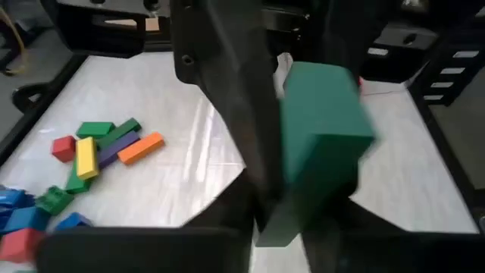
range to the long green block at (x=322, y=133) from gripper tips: 6.1 centimeters
